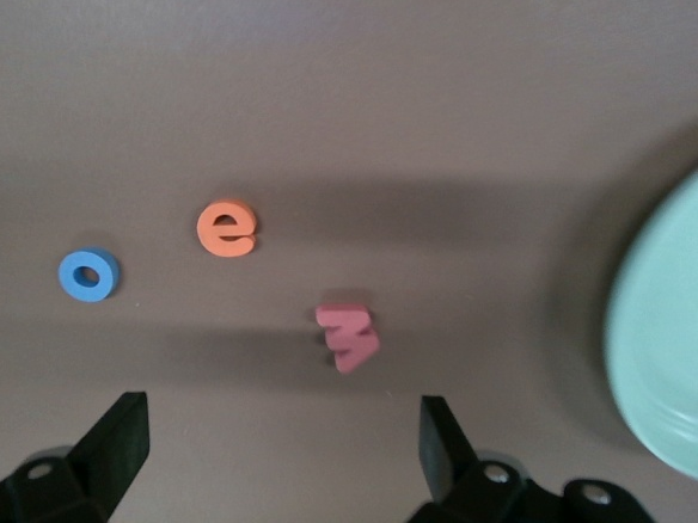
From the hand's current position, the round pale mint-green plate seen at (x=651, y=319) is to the right.
